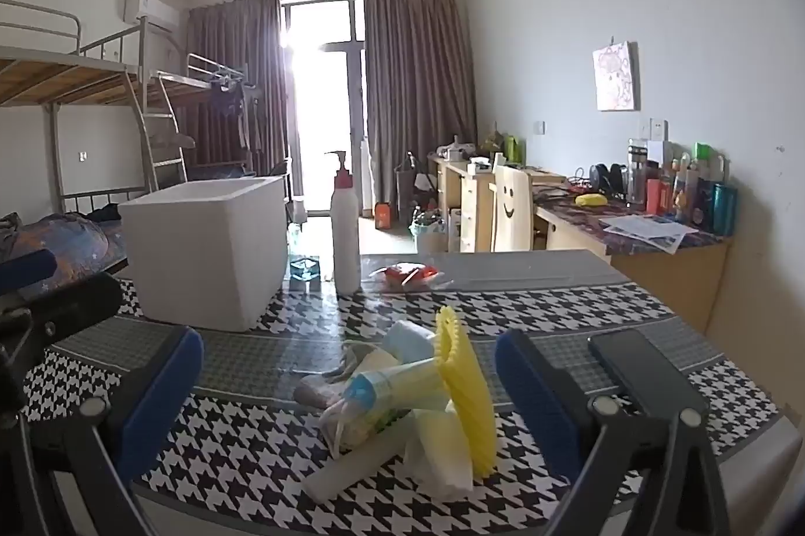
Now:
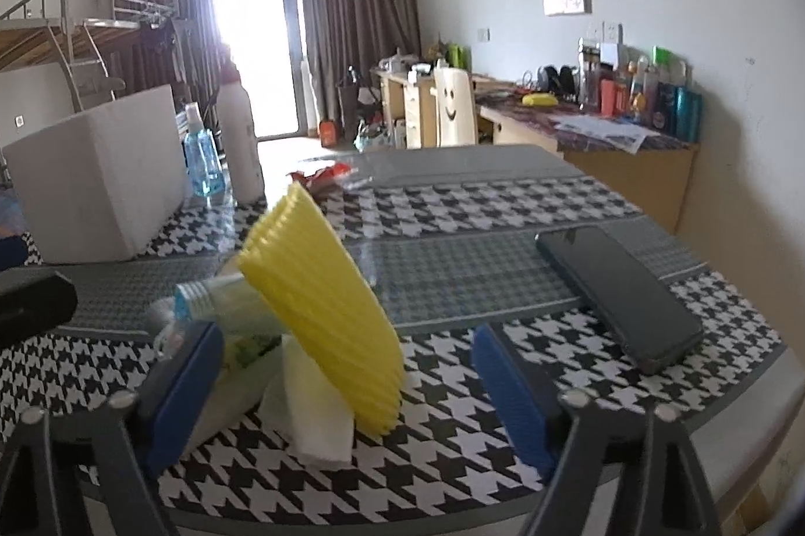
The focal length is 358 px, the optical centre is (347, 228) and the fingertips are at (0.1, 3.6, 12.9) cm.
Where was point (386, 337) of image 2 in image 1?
[490, 413]
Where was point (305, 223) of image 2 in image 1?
[462, 337]
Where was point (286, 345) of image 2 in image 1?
[418, 416]
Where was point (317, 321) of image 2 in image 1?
[474, 401]
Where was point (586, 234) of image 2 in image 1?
[626, 335]
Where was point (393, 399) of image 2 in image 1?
[493, 453]
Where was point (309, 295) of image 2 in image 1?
[471, 386]
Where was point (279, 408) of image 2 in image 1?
[419, 458]
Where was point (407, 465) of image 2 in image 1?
[500, 497]
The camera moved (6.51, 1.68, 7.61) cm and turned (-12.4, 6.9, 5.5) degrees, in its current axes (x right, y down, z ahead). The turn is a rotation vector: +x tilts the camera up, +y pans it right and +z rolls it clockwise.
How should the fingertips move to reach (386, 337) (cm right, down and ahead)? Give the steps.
Match in image 1: (490, 413)
Lens distortion: too large to triangulate
Estimated depth ≈ 17.3 cm
Right of the camera ≈ 2.0 cm
Down from the camera ≈ 5.5 cm
From the fingertips = (right, down, depth) - fingertips = (2.0, 5.5, 17.3) - (0.1, 3.6, 12.9) = (1.9, 1.9, 4.4) cm
If I closed now, would that point be between the fingertips? no
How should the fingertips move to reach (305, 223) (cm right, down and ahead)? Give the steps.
Match in image 1: (462, 337)
Lens distortion: too large to triangulate
Estimated depth ≈ 14.6 cm
Right of the camera = (x - centre x) * depth / focal length = (305 - 347) * 14.6 / 358 = -1.7 cm
Down from the camera = (y - centre y) * depth / focal length = (223 - 228) * 14.6 / 358 = -0.2 cm
From the fingertips = (right, down, depth) - fingertips = (-1.7, -0.2, 14.6) - (0.1, 3.6, 12.9) = (-1.8, -3.8, 1.7) cm
If I closed now, would that point be between the fingertips? no
